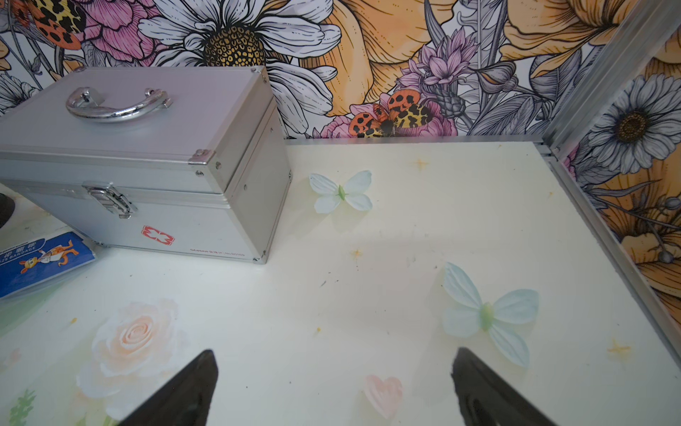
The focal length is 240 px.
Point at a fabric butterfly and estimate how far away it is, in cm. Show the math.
Location: (405, 114)
Opposite edges: (349, 127), (420, 105)
Apparent size = sqrt((420 - 349)^2 + (127 - 105)^2) = 74 px
Physical size ≈ 13.3 cm
Distance = focal length * physical size / apparent size = 240 * 13.3 / 74 = 43.1 cm
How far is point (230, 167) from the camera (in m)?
0.219
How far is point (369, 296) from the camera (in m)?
0.286
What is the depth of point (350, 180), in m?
0.393
